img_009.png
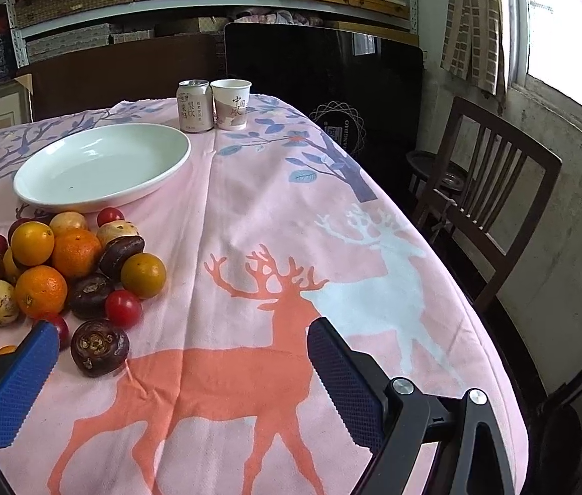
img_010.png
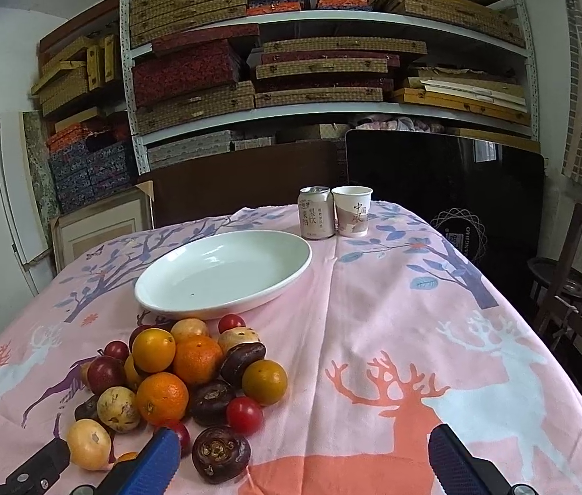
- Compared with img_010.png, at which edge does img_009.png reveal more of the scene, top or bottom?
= bottom
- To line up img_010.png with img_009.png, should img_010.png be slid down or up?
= up
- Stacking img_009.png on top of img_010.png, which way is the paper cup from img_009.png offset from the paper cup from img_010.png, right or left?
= left
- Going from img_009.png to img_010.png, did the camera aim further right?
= no
